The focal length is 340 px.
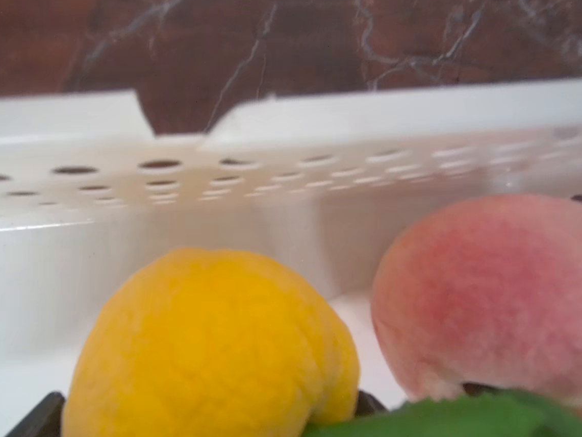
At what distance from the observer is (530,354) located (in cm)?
9.6

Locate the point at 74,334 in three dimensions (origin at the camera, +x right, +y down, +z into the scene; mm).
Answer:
(-74, 38, 105)

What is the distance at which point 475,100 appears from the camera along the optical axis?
65 mm

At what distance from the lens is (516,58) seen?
0.583 feet

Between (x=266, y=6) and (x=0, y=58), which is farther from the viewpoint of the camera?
(x=266, y=6)

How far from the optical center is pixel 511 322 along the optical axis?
9.9 cm

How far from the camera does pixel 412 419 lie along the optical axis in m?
0.064

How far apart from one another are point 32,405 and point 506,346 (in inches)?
5.51

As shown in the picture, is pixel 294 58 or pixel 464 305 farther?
pixel 294 58

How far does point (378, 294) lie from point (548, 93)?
7.3 cm

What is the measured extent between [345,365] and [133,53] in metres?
0.118

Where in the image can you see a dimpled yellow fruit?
[206, 353]

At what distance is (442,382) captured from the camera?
0.108 meters

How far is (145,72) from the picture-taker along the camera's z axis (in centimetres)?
12.0

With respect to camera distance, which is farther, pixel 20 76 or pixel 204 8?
pixel 204 8

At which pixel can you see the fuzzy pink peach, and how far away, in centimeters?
(512, 294), 10.1 centimeters

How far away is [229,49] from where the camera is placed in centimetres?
13.2

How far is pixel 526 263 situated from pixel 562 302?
1.0cm

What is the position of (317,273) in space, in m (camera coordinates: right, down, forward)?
(0.008, 0.020, 0.138)
